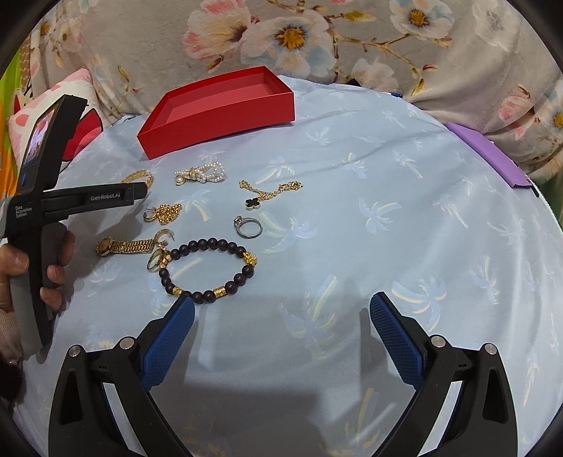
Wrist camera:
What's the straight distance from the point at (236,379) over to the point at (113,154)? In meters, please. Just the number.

0.463

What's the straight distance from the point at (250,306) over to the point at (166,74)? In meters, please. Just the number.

0.632

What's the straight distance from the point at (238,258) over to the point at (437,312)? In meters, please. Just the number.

0.150

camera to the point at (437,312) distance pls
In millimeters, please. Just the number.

116

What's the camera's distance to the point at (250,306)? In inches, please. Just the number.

5.1

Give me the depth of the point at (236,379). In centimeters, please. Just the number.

10.0

